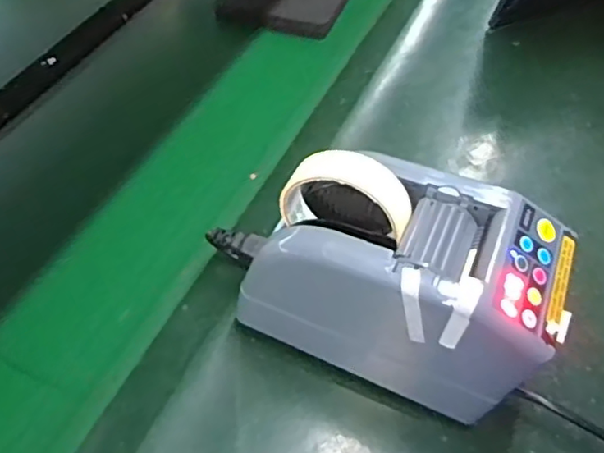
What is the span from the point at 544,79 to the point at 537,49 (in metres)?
0.055

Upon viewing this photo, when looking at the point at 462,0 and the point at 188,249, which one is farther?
the point at 462,0

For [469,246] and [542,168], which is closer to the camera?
[469,246]

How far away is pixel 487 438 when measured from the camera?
1.429 feet

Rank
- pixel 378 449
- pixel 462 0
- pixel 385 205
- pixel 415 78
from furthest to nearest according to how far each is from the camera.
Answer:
pixel 462 0 → pixel 415 78 → pixel 378 449 → pixel 385 205

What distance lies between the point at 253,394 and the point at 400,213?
18.5 cm

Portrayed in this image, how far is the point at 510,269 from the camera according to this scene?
364 millimetres

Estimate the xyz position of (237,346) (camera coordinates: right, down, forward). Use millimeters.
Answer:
(-52, 97, 473)

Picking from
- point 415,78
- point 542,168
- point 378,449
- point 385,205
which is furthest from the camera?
point 415,78

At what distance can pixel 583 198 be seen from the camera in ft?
1.935

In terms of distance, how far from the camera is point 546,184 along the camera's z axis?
0.596 m

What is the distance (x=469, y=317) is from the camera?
1.136ft

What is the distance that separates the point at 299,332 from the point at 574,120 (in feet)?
1.413

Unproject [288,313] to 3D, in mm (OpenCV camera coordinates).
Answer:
(-10, 63, 428)

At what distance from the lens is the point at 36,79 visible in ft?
2.303

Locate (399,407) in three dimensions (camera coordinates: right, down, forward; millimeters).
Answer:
(74, 138, 451)

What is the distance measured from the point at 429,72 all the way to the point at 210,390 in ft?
1.519

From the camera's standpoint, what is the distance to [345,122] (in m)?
0.648

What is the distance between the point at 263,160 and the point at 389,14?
31.3 centimetres

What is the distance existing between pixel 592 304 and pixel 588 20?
439 mm

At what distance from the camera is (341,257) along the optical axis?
0.377 metres

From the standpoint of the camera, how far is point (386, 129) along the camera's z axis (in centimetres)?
64.4

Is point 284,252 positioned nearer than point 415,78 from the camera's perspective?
Yes
